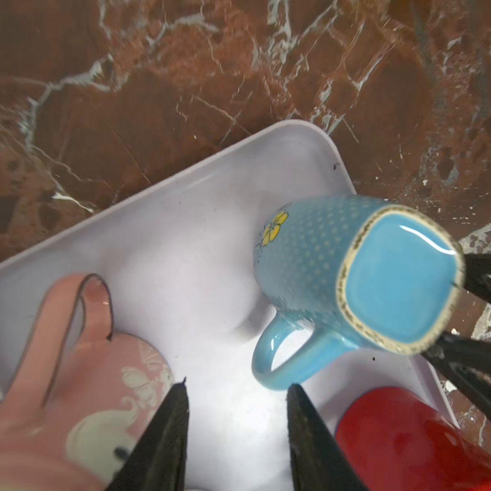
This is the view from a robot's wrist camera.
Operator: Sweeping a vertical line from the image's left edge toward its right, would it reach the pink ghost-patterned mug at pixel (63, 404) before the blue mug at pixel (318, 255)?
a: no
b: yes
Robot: b: yes
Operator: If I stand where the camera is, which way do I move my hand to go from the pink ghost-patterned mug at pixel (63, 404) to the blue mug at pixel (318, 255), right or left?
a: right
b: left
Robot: a: right
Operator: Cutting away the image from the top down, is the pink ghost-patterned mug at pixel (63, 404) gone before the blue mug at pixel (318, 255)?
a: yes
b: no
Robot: b: no
